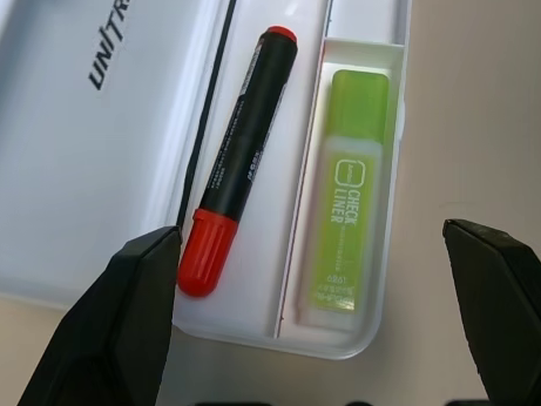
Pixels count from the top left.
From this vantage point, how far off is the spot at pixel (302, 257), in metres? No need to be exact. ~0.19 metres
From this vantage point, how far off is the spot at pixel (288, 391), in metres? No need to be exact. ~0.17 metres
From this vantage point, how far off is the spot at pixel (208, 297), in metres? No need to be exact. ~0.18 metres
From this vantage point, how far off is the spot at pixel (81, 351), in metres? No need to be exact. ~0.08 metres
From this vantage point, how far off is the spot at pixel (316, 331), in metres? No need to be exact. ~0.18 metres
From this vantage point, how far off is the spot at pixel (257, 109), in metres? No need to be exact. ~0.19 metres
